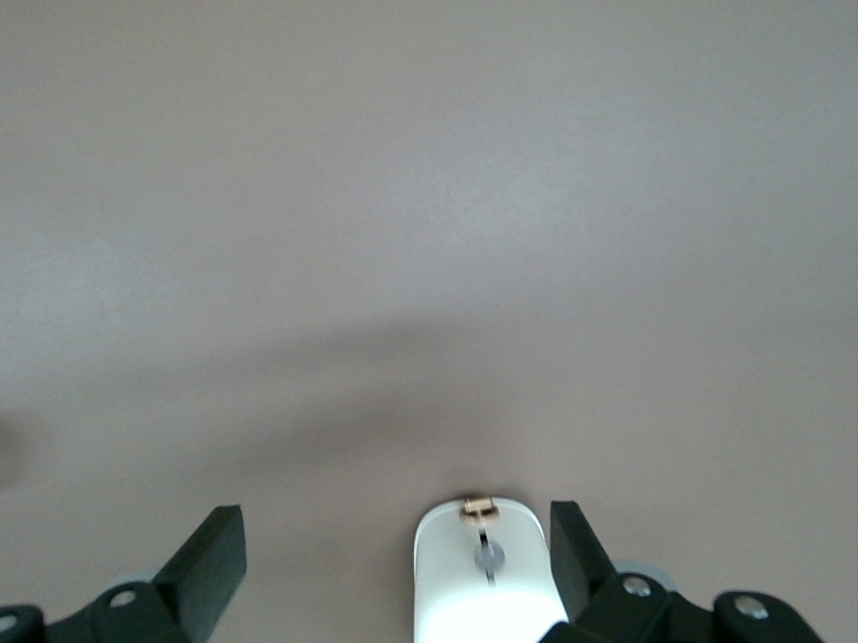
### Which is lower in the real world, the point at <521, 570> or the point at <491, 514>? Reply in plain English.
The one that's lower is the point at <491, 514>.

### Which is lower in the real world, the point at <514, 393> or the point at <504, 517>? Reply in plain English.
Of the point at <514, 393> and the point at <504, 517>, the point at <514, 393> is lower.

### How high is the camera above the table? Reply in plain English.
The lens's height over the table is 53.0cm.

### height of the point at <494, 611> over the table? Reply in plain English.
Relative to the table, the height of the point at <494, 611> is 15.8cm.

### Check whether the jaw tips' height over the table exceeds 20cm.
yes

